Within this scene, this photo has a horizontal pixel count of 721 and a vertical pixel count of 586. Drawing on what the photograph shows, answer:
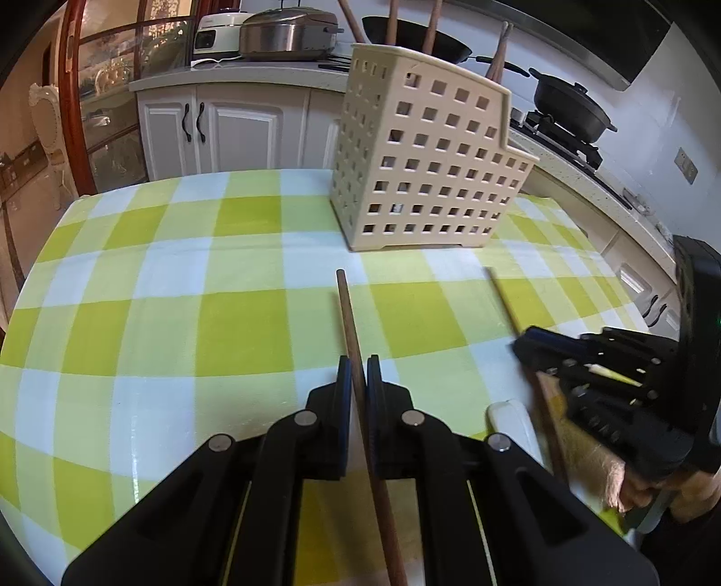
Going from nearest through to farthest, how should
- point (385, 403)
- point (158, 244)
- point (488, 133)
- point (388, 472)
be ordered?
point (388, 472), point (385, 403), point (488, 133), point (158, 244)

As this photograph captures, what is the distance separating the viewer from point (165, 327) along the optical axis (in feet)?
0.462

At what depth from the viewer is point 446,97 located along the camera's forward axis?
0.409 ft

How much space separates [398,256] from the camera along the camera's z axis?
0.726 ft

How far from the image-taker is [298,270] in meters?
0.191

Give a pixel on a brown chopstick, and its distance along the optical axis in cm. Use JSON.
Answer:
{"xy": [349, 320], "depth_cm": 16.0}

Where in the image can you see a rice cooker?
[288,35]

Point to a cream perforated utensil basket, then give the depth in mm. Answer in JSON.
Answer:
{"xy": [428, 166], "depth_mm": 166}

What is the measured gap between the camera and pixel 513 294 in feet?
0.735

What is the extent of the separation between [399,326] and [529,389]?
0.107 meters

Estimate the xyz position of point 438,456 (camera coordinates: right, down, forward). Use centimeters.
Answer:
(2.0, 4.1, 6.1)

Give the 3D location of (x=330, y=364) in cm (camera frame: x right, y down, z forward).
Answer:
(-1.6, 3.8, 15.2)

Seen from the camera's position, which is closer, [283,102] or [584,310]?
[584,310]

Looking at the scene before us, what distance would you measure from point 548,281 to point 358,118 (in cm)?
24.9

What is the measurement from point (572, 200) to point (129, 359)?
68.5 cm

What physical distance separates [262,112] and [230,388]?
0.666 metres

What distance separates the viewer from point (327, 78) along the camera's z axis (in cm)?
42.1

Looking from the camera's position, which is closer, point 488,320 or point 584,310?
point 488,320

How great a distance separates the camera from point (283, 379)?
0.460ft

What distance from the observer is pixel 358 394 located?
0.135 metres
